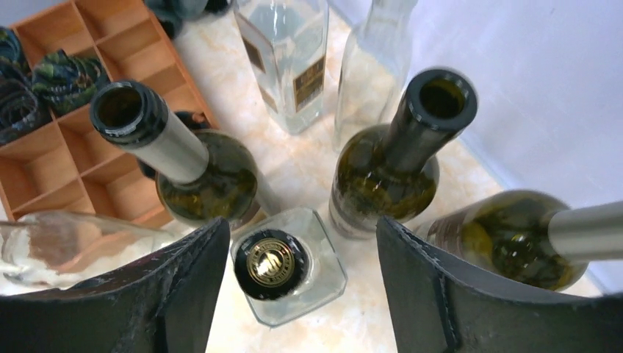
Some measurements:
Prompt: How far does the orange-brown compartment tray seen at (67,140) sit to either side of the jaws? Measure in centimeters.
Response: 30.0 cm to the left.

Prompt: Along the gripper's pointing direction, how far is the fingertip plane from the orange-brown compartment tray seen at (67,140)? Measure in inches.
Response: 8.2 in.

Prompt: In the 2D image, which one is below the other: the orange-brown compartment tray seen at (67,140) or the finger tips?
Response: The finger tips.

